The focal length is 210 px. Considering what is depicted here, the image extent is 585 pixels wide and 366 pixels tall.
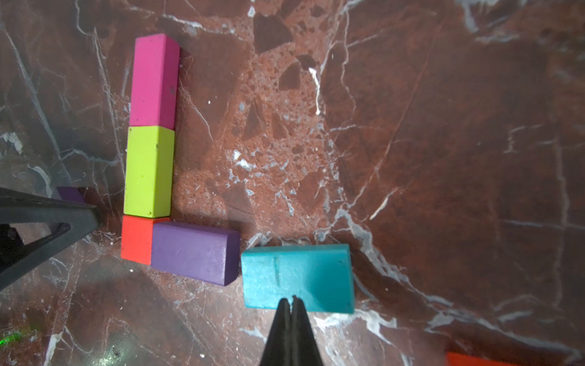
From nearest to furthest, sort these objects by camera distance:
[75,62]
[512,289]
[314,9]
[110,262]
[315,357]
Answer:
[315,357]
[512,289]
[314,9]
[110,262]
[75,62]

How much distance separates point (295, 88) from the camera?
0.432ft

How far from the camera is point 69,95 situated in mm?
204

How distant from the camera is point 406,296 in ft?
0.359

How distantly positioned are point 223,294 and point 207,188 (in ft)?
0.220

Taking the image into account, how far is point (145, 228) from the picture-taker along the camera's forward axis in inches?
5.79

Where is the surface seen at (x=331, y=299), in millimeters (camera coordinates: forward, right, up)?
(107, 19, -54)

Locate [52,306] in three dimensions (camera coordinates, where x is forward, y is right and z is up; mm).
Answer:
(204, -233, -112)

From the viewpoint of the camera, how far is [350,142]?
4.74 inches

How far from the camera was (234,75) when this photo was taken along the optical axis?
0.146 m

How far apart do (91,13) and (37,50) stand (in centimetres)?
9.0

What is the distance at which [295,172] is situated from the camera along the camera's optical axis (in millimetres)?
130

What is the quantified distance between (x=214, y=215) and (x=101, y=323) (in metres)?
0.148

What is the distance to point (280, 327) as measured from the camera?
0.075 metres

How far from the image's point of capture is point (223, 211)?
5.72 inches

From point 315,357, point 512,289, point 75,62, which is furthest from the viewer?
point 75,62

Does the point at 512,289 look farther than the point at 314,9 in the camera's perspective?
No

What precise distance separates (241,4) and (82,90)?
173mm

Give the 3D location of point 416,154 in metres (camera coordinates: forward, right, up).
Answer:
(0.110, 0.063, 0.013)

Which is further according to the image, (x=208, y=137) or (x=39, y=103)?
(x=39, y=103)

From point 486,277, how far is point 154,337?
215mm

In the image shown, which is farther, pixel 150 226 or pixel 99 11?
pixel 99 11

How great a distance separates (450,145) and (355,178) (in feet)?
0.153
